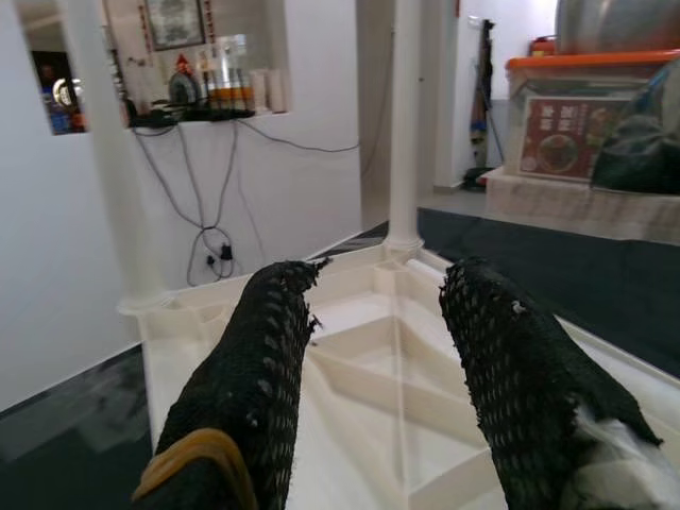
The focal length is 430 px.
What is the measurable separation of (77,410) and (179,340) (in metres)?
0.092

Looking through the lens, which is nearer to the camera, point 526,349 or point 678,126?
point 526,349

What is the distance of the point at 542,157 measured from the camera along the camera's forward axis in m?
0.999

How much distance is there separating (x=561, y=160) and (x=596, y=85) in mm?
167

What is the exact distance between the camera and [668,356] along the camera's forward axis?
0.374 m

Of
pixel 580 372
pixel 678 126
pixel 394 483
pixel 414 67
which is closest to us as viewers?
pixel 580 372

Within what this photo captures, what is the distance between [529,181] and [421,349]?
0.790m

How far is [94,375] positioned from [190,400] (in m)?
0.369

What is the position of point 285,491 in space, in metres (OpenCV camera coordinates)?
(-0.010, 0.041, 0.072)

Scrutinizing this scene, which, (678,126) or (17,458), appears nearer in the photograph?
(17,458)

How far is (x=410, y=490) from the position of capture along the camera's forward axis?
0.762ft

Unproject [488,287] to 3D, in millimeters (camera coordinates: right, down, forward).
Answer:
(29, 8, 83)

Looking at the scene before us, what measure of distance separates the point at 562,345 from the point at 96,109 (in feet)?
1.305

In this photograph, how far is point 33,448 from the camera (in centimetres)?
29.9

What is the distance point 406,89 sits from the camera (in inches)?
19.39

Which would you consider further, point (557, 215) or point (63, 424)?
point (557, 215)

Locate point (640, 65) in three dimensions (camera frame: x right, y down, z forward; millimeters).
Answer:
(595, -366, 849)

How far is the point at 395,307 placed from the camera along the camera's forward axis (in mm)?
448

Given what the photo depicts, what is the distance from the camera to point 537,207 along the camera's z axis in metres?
1.001

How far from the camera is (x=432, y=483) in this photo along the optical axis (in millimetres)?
234

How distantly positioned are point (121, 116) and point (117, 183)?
0.199 feet

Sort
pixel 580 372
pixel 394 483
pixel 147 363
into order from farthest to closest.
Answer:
1. pixel 147 363
2. pixel 394 483
3. pixel 580 372

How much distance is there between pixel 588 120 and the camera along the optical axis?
36.38 inches
